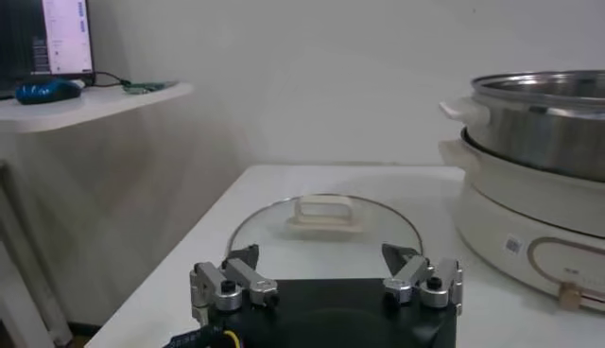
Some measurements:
<question>Which one's further back, point 354,235 or point 443,50?</question>
<answer>point 443,50</answer>
<question>Which one's further back, point 436,70 or point 123,249?</question>
<answer>point 123,249</answer>
<question>Which one's further back, point 34,211 or point 376,122?</question>
<answer>point 34,211</answer>
<question>Find the distance between point 51,311 and the camera. Roughly is fine.</question>
<answer>about 115 cm</answer>
<question>How far from point 34,211 is point 354,235? Roughly is fine.</question>
<answer>about 112 cm</answer>
<question>Tell me how far it is between point 51,311 and point 123,249. Roughly is fine.</question>
<answer>about 45 cm</answer>
<question>How much is the distance from point 436,70 to point 376,122? Roughly is fine.</question>
<answer>about 16 cm</answer>
